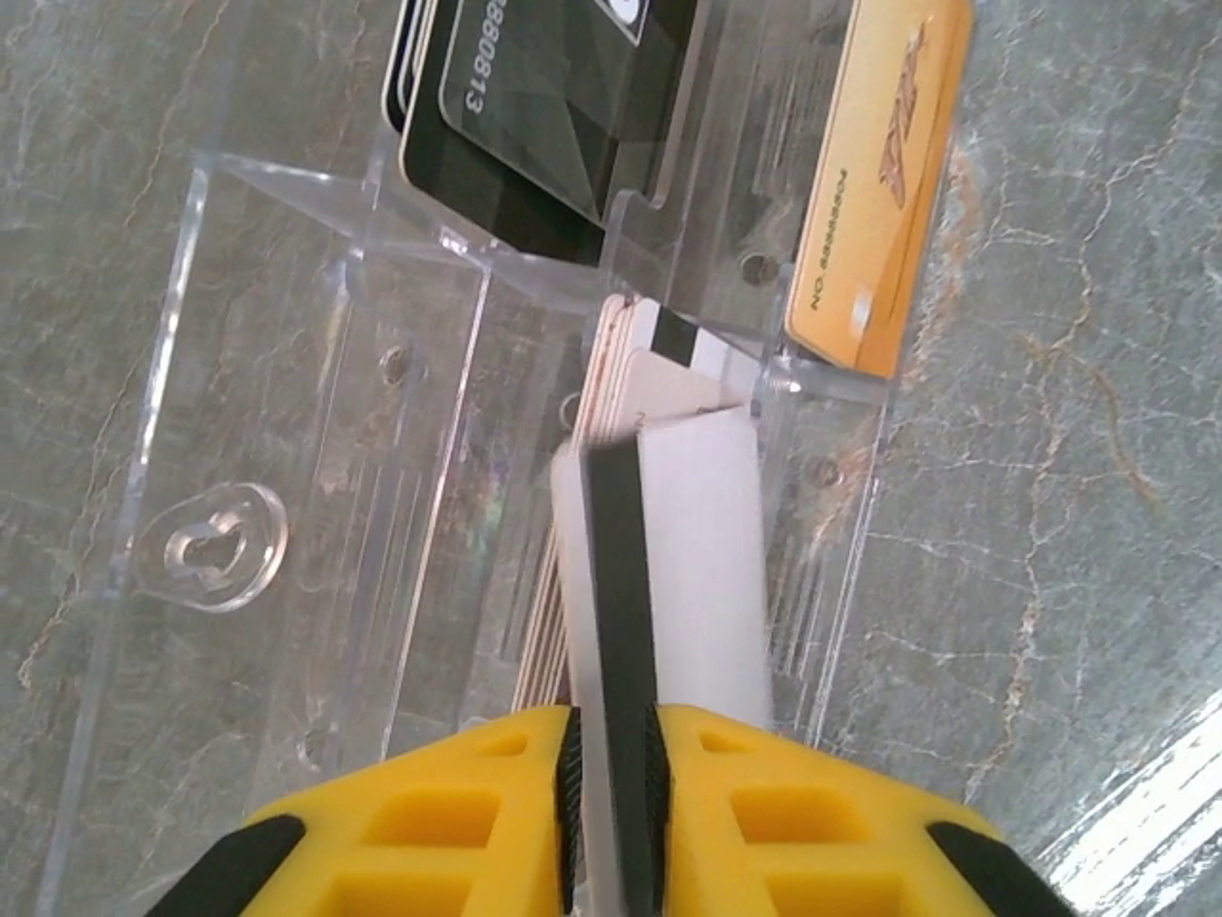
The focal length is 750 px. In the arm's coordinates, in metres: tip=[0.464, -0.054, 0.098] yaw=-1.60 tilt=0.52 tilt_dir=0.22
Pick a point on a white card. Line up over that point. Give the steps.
White card: pixel (695, 554)
Spot straight below the gripper: (616, 727)
Error right in the image ≈ 0.010 m
Error up in the image ≈ 0.021 m
Image right, in the arm's axes = (cos(yaw), sin(yaw)) = (cos(-1.60), sin(-1.60)) = (-0.029, -1.000)
Image up, in the arm's axes = (-sin(yaw), cos(yaw)) = (1.000, -0.029)
Move = error right × image right + error up × image up = 0.010 × (-0.029, -1.000) + 0.021 × (1.000, -0.029) = (0.021, -0.011) m
New position = tip + move = (0.464, -0.054) + (0.021, -0.011) = (0.485, -0.065) m
Length of the move = √(0.021² + (-0.011)²) = 0.024 m
Already lined up (within 0.02 m)? 0.024 ≥ 0.02, so no
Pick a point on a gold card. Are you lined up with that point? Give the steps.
Gold card: pixel (879, 191)
Spot straight below the gripper: (616, 727)
Error right in the image ≈ 0.045 m
Error up in the image ≈ 0.087 m
Image right, in the arm's axes = (cos(yaw), sin(yaw)) = (cos(-1.60), sin(-1.60)) = (-0.029, -1.000)
Image up, in the arm's axes = (-sin(yaw), cos(yaw)) = (1.000, -0.029)
Move = error right × image right + error up × image up = 0.045 × (-0.029, -1.000) + 0.087 × (1.000, -0.029) = (0.086, -0.048) m
New position = tip + move = (0.464, -0.054) + (0.086, -0.048) = (0.550, -0.102) m
Length of the move = √(0.086² + (-0.048)²) = 0.098 m
Lined up (within 0.02 m)? 0.098 ≥ 0.02, so no
